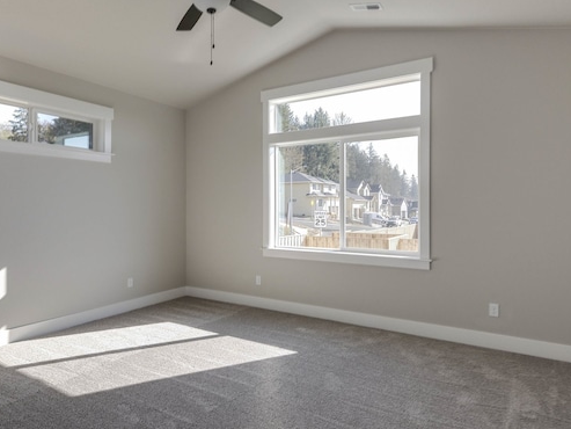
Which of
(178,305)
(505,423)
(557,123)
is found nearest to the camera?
(505,423)

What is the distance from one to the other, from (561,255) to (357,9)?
9.28ft

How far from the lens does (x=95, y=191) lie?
4590 mm

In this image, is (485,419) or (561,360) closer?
(485,419)

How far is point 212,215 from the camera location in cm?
568

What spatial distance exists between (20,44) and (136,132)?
1.71 metres

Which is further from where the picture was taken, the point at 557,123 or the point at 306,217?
the point at 306,217

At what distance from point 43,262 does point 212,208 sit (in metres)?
2.25

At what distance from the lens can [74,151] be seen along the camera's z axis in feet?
14.1

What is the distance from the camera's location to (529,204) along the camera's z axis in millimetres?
3824

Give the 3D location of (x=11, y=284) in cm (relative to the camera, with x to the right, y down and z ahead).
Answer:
(-262, 67, 378)

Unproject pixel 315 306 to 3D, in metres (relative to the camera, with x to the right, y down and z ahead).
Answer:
(0.34, 1.07, 4.92)

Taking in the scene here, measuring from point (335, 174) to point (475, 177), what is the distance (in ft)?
4.85

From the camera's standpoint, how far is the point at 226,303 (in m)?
5.50

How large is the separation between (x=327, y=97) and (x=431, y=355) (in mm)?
2948

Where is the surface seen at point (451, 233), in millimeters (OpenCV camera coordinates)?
(1582, 180, 4154)

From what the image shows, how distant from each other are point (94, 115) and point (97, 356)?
8.59ft

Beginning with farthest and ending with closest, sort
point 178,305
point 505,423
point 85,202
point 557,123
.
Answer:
1. point 178,305
2. point 85,202
3. point 557,123
4. point 505,423

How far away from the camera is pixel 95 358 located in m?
3.46

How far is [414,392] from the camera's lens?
3.05 m

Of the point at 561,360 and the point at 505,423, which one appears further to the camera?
the point at 561,360

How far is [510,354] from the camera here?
12.7 feet

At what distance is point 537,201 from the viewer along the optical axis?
3796mm
